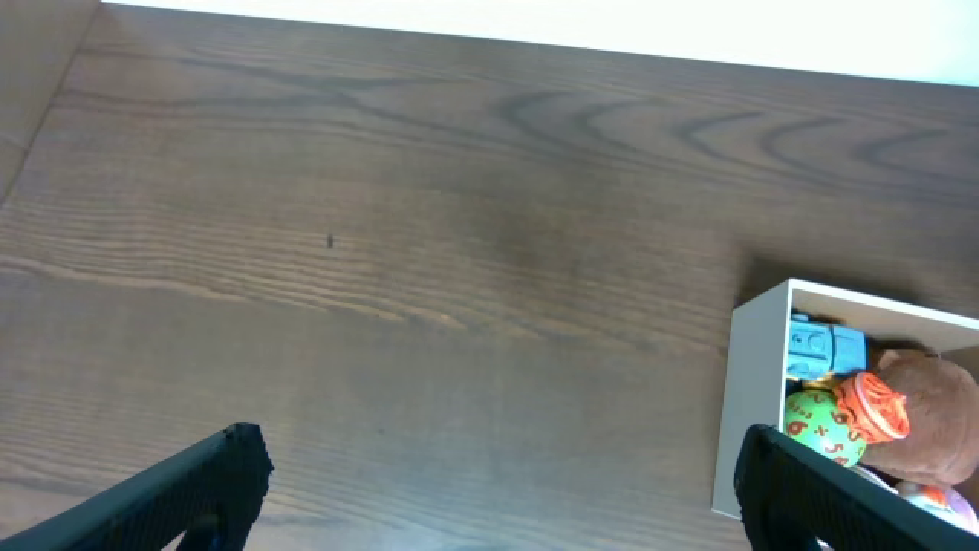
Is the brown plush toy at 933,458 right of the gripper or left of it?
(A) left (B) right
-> B
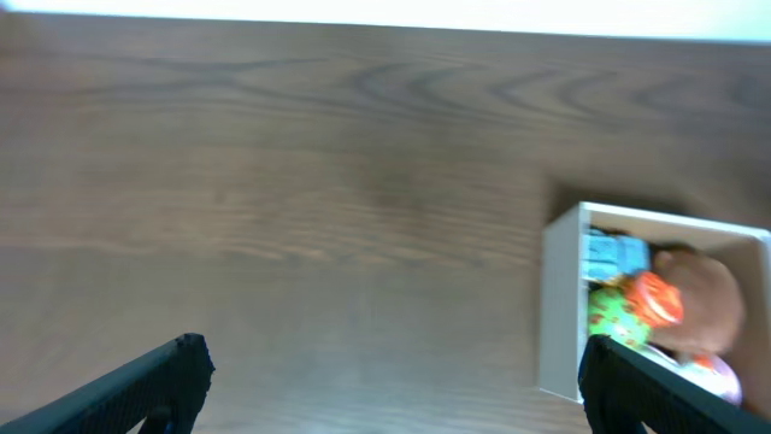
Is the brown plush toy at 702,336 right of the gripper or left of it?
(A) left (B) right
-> B
